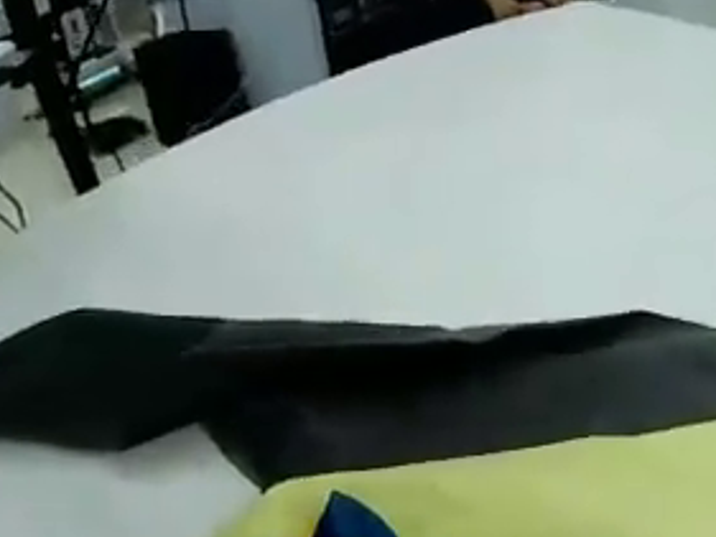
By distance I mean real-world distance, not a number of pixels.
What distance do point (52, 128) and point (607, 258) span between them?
601 millimetres

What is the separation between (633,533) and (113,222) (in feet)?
1.104

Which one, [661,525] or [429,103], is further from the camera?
[429,103]

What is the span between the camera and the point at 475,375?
17.7 centimetres

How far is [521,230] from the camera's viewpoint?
0.861 feet

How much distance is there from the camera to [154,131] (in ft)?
8.770

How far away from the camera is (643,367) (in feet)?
0.566

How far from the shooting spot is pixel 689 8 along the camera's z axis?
1.835m

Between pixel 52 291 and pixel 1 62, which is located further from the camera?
pixel 1 62

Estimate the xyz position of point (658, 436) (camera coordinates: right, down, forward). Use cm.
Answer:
(10.1, 5.4, 15.3)

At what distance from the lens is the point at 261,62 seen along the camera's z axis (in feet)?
6.862

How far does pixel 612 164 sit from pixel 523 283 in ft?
0.461

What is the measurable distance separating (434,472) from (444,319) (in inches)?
3.18

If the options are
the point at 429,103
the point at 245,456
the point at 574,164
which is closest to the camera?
the point at 245,456

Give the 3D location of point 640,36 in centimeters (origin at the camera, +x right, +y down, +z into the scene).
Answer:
(37.2, -30.9, 59.2)

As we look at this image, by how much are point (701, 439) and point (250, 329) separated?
0.163m

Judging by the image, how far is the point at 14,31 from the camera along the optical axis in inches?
17.85

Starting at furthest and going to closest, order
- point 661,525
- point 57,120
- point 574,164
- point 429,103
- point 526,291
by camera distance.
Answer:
point 57,120 → point 429,103 → point 574,164 → point 526,291 → point 661,525

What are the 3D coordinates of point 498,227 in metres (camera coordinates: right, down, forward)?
(0.071, -0.021, 0.267)

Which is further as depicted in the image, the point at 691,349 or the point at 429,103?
the point at 429,103

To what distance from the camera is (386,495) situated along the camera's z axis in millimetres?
140

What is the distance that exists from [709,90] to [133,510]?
1.827 feet

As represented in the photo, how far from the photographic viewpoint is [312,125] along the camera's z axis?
411 millimetres
